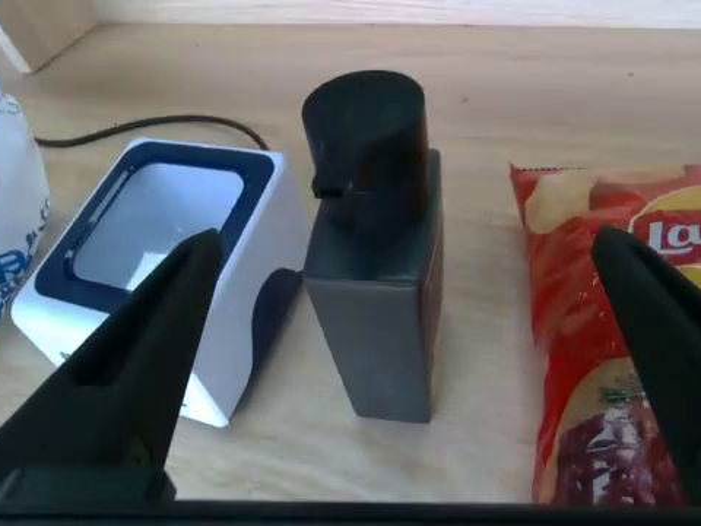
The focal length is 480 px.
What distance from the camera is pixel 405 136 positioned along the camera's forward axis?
10.8 centimetres

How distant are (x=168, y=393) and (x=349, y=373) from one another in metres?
0.09

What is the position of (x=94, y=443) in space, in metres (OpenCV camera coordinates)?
(-0.034, 0.024, 0.066)

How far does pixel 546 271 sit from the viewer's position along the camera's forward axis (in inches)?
7.78

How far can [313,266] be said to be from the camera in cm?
13.0

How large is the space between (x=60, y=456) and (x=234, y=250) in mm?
127

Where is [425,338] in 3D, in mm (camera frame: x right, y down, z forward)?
(23, 23, 145)

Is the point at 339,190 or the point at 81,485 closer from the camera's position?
the point at 81,485

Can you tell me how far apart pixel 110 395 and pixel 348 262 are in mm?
69

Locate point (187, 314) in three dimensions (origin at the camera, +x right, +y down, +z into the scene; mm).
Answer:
(-32, 10, 96)

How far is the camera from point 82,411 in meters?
0.07

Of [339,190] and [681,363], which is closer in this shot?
[681,363]

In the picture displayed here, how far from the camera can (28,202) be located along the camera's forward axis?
0.959 ft

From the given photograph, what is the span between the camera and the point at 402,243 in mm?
128

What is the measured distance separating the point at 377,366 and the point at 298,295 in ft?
0.33

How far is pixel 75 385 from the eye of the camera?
0.07m

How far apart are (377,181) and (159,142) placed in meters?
0.16

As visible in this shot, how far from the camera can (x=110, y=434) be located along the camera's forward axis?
6.8 centimetres

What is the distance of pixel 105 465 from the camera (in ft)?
0.22
